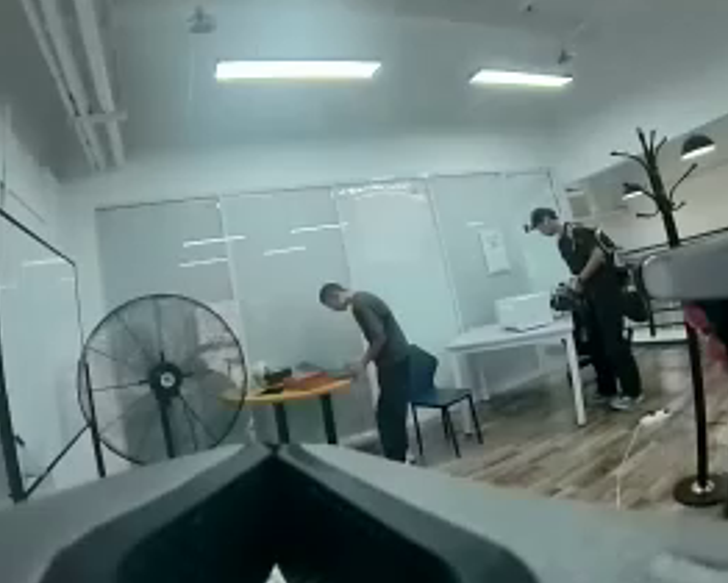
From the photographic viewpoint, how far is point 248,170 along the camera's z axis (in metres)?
3.473

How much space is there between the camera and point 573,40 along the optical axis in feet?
13.938

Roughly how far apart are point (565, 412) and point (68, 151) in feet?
15.282

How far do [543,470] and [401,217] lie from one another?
2492mm

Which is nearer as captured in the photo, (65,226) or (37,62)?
(37,62)

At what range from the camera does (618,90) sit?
4299 millimetres

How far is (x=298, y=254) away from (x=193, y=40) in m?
1.983

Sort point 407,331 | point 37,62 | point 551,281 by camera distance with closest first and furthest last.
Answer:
1. point 37,62
2. point 407,331
3. point 551,281

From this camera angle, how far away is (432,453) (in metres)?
3.127

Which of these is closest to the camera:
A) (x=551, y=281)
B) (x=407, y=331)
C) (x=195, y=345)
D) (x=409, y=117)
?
(x=195, y=345)

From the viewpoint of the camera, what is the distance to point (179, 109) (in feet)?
10.657

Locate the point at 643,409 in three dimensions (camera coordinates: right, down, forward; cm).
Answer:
(211.2, 90.3, 301.1)

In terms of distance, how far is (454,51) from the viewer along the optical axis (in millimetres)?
3874

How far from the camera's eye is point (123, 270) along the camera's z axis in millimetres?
2923

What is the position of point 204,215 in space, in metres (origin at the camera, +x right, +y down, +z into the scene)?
(-1.311, -0.627, 3.258)

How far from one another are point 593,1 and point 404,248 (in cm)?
327.2

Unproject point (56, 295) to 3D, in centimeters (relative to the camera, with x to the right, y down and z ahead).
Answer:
(-135.9, 4.9, 156.5)

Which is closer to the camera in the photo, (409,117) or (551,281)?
(409,117)

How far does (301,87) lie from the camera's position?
379.4cm

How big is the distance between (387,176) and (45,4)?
129.58 inches

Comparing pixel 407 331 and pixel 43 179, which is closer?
pixel 43 179

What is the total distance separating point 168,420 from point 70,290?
870 mm

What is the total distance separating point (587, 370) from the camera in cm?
419.5
